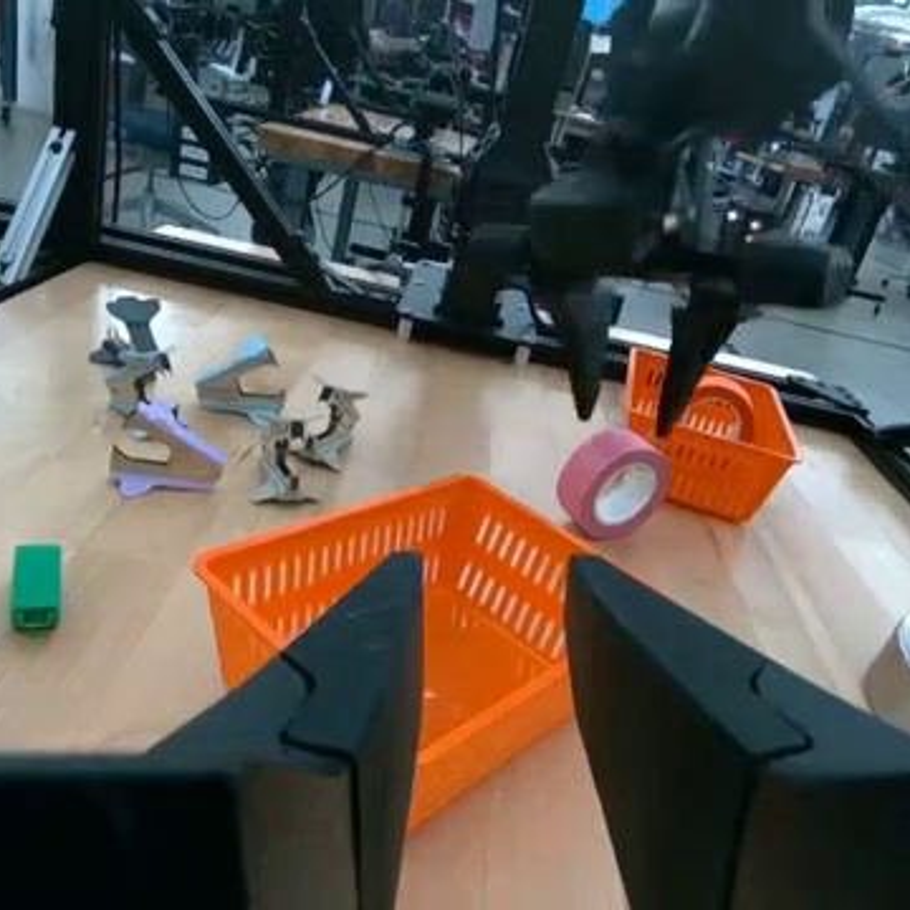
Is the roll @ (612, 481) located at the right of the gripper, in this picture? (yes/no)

Yes.

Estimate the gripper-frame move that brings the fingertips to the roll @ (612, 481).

Right: 9.6 centimetres; down: 12.3 centimetres; forward: 33.6 centimetres.

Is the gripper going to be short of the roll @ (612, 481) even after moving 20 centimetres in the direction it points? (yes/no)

Yes.

